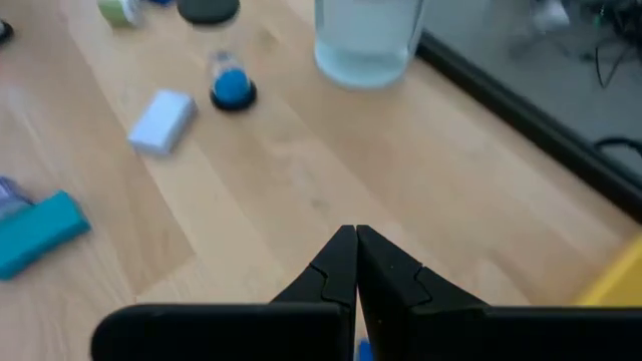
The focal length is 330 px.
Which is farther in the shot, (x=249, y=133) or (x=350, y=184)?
(x=249, y=133)

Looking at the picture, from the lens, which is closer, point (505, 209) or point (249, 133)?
point (505, 209)

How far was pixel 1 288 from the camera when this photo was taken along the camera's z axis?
230 millimetres

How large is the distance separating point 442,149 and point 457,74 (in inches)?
3.80

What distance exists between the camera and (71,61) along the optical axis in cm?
35.2

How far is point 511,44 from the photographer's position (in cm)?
157.1

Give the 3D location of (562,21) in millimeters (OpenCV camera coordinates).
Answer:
(1203, -809, 1622)

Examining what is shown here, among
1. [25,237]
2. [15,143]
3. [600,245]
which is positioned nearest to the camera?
[25,237]

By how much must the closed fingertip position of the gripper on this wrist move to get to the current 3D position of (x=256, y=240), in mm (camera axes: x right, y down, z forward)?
(-63, 27, 144)

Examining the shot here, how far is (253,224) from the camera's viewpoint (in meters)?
0.260

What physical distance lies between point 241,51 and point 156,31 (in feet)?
0.358

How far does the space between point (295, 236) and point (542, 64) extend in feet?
5.666

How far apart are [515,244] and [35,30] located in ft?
1.805

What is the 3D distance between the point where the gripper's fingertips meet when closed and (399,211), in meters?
0.169

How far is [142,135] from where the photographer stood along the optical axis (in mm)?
283

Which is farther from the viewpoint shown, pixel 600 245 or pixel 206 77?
pixel 206 77

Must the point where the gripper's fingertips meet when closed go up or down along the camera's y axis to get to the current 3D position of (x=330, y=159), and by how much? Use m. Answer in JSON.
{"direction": "up", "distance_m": 0.039}

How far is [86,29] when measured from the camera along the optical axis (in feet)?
1.249

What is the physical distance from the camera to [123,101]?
0.323 metres

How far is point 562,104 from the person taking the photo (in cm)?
137.2

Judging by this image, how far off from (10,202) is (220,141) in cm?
15.6

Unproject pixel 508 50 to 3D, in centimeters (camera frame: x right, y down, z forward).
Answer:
(88.7, -63.2, 155.0)

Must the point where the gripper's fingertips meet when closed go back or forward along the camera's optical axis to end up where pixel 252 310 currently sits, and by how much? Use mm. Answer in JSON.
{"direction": "back", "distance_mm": 75}

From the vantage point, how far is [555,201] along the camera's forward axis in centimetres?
27.7

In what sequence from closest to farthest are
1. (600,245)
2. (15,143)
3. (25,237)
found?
(25,237) < (600,245) < (15,143)

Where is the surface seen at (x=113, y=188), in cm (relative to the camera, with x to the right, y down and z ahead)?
(-17.7, 0.5, 27.3)

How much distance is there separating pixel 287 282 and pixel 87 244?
0.516ft
